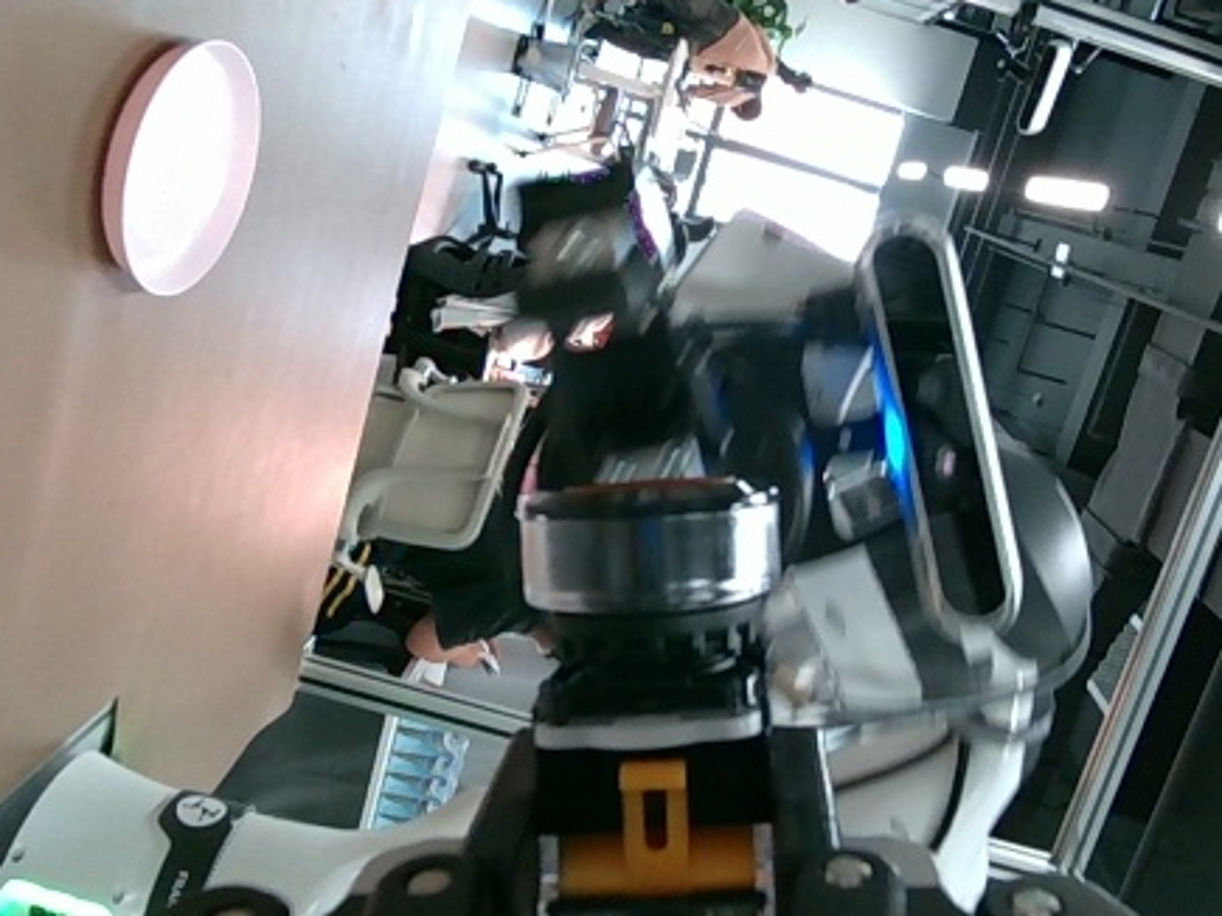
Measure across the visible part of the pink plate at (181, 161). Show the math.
Actual span ≈ 18.3 cm
Edge pixels: (149, 289), (211, 41)
Span in pixels = sqrt((211 - 149)^2 + (289 - 41)^2) = 256 px
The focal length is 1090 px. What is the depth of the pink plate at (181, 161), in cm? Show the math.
Distance = focal length * actual span / span in pixels = 1090 * 18.3 / 256 = 77.9 cm
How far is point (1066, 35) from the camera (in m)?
1.38
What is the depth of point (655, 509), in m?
0.15
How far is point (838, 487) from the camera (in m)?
0.29
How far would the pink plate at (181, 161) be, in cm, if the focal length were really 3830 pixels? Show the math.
Distance = focal length * actual span / span in pixels = 3830 * 18.3 / 256 = 273.8 cm
